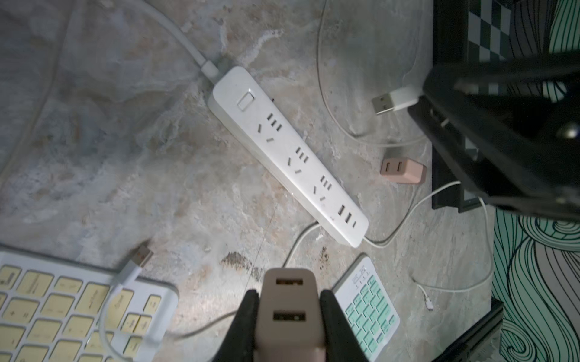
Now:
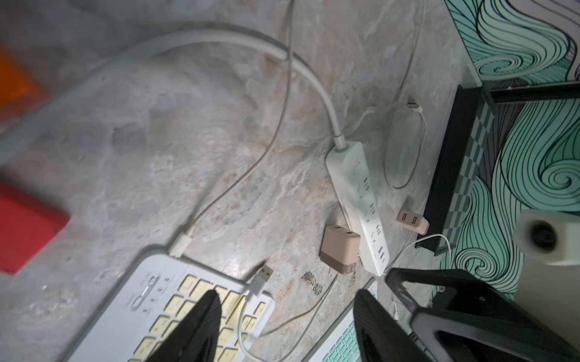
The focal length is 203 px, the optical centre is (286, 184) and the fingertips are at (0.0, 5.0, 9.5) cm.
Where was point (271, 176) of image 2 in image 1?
[117, 133]
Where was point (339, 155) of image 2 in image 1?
[212, 89]
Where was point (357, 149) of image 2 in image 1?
[237, 75]
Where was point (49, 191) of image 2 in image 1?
out of view
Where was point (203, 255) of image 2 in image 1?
[32, 241]
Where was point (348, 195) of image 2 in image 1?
[248, 140]
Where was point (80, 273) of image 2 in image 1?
out of view
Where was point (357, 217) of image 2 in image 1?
[276, 167]
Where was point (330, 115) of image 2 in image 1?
[180, 41]
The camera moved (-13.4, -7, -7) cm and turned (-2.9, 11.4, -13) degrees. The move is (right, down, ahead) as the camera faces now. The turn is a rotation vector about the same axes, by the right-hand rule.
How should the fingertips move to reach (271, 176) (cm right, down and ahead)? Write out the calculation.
Same point in image 1: (117, 133)
Lens distortion: small
Without the rotation = (117, 133) rotated by (2.9, -11.4, 13) degrees = (52, 58)
Parallax in x = 52 - 271 = -219 px
Pixels from centre = 52 - 286 = -234 px
Depth = (focal length * move right - pixels from centre * move ahead) / parallax = (203 * (-13.4) - (-234) * (-7)) / (-219) = (-2720.2 - 1638) / (-219) = -4358.2 / (-219) = 19.9 cm
Right of the camera = (x - centre x) * depth / focal length = (271 - 286) * 19.9 / 203 = -1.5 cm
Down from the camera = (y - centre y) * depth / focal length = (176 - 184) * 19.9 / 203 = -0.8 cm
Offset = (right, down, depth) - fingertips = (-1.5, -0.8, 19.9) - (0.0, 5.0, 9.5) = (-1.5, -5.8, 10.4) cm
Between the fingers? no
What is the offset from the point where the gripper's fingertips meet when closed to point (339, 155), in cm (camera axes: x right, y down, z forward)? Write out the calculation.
Same point in image 1: (212, 89)
Lens distortion: small
Without the rotation = (212, 89) rotated by (2.9, -11.4, 13) degrees = (188, 46)
Parallax in x = 188 - 339 = -151 px
Pixels from centre = 188 - 286 = -98 px
Depth = (focal length * move right - pixels from centre * move ahead) / parallax = (203 * (-13.4) - (-98) * (-7)) / (-151) = (-2720.2 - 686) / (-151) = -3406.2 / (-151) = 22.6 cm
Right of the camera ~ 6.0 cm
Down from the camera ~ -3.0 cm
Offset = (right, down, depth) - fingertips = (6.0, -3.0, 22.6) - (0.0, 5.0, 9.5) = (6.0, -8.0, 13.1) cm
Between the fingers? no
